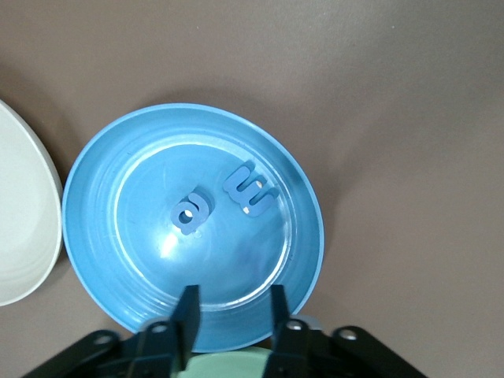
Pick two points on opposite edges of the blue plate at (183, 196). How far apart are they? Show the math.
Actual size ~ 19.5 cm
Edge pixels: (66, 185), (321, 265)
Apparent size = sqrt((321 - 66)**2 + (265 - 185)**2) = 267 px
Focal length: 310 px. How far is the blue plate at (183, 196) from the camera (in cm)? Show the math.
Depth = focal length * actual size / apparent size = 310 * 19.5 / 267 = 22.6 cm
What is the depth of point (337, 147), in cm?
22.3
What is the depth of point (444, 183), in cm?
22.2
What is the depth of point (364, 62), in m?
0.207
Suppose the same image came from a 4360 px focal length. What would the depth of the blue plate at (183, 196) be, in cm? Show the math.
Depth = focal length * actual size / apparent size = 4360 * 19.5 / 267 = 318.4 cm
